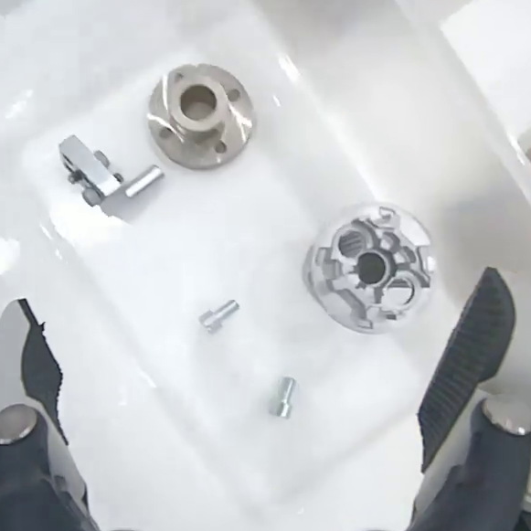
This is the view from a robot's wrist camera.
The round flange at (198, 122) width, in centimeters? Around 5.9 cm across.
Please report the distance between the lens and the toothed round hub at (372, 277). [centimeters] Looks like 19.3 cm.
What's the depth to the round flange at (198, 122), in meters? The depth is 0.224 m.
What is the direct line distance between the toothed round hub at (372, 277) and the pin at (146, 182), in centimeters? They're about 12.5 cm apart.
